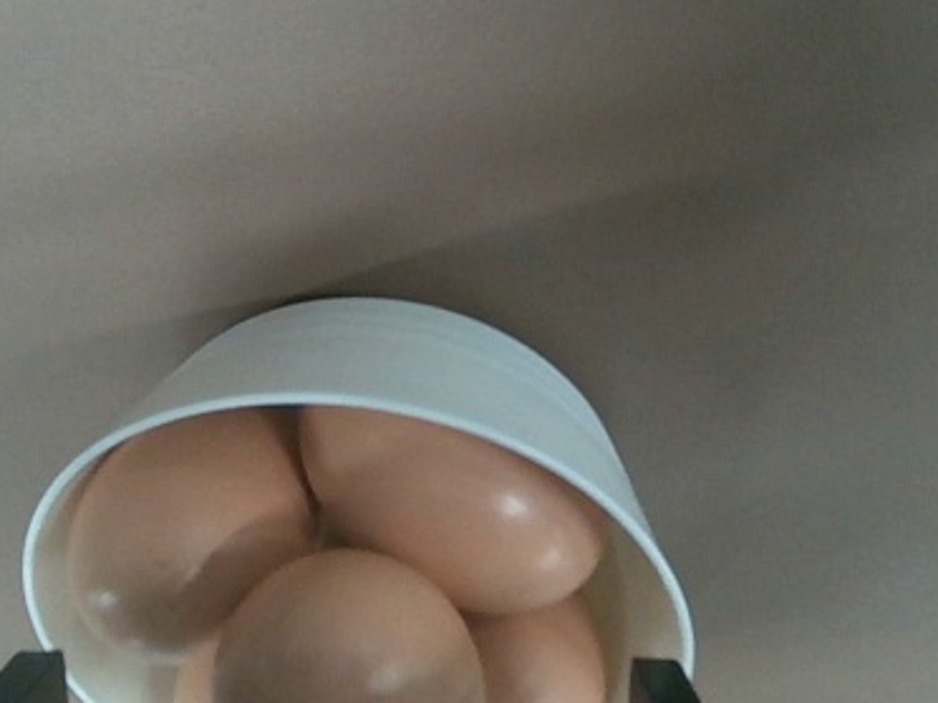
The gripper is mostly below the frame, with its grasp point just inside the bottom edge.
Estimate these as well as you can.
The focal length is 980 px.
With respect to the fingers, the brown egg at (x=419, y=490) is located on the right.
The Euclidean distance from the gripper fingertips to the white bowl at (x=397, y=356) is 2.2 inches.
